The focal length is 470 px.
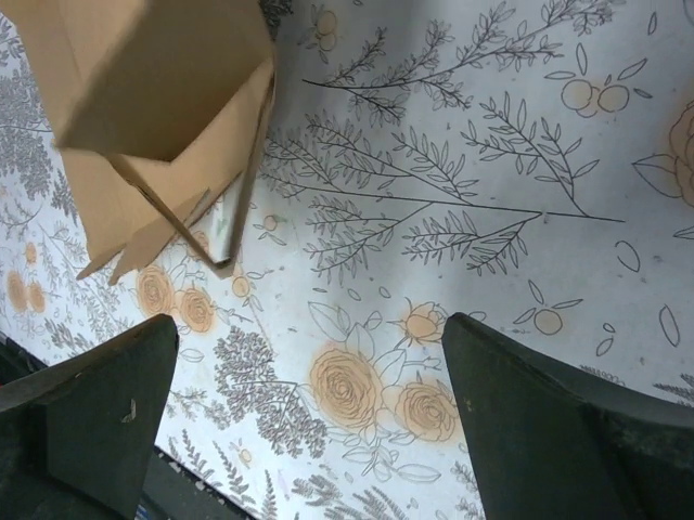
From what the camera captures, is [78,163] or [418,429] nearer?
[418,429]

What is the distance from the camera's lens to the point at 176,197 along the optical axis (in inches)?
10.33

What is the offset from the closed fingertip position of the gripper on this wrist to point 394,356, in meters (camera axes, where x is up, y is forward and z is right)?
(-0.023, 0.059, 0.032)

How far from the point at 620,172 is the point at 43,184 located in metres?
0.383

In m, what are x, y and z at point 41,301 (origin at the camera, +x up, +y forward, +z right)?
(-0.036, 0.384, -0.264)

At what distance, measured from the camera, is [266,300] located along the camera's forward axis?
0.797ft

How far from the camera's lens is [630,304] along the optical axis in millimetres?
158

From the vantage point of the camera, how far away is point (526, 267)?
0.173 metres

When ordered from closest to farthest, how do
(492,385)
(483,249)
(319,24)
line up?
1. (492,385)
2. (483,249)
3. (319,24)

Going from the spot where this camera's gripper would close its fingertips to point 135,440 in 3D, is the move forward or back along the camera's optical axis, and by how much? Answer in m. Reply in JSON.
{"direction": "back", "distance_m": 0.039}

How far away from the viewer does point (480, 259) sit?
0.595 feet

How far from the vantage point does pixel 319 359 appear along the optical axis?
0.230m

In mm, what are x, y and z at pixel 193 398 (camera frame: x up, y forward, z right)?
(-88, 289, -98)

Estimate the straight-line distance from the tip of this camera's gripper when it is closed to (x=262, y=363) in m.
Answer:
0.114

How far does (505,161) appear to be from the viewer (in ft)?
0.562

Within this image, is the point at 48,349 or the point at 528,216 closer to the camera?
the point at 528,216

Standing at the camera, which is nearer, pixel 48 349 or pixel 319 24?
pixel 319 24

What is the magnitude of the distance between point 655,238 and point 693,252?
0.034ft

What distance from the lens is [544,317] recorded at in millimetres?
172

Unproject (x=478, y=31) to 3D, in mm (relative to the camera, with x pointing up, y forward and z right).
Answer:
(81, 169, 46)

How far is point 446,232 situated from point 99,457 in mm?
140

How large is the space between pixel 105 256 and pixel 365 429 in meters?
0.213

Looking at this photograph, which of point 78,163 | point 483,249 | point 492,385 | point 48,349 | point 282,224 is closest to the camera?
point 492,385

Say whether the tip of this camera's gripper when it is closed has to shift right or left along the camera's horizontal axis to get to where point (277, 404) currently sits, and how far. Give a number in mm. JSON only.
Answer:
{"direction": "left", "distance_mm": 26}

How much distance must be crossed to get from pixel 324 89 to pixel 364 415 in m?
0.150

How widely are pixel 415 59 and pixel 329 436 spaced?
177 millimetres

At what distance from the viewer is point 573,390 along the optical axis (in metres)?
0.085
